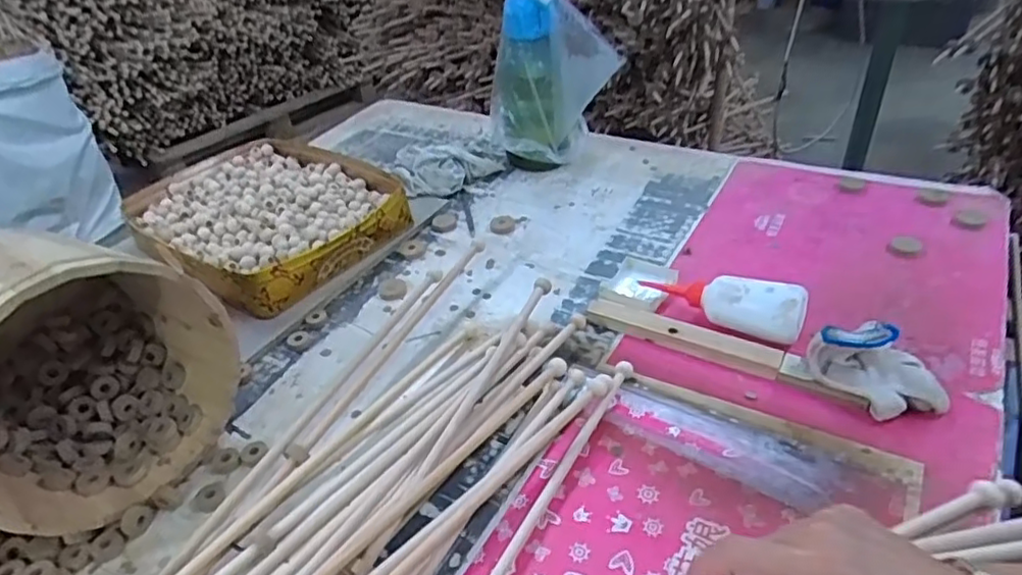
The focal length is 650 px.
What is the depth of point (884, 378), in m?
0.581
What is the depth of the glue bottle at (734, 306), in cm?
71.7
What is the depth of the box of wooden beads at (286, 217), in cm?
95.5
